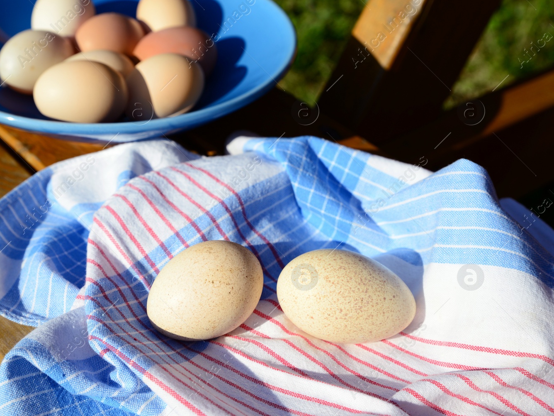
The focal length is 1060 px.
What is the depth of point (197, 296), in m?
0.565
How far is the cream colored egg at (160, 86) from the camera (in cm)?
67.4
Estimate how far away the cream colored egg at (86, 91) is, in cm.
66.5
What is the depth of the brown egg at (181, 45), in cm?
70.9
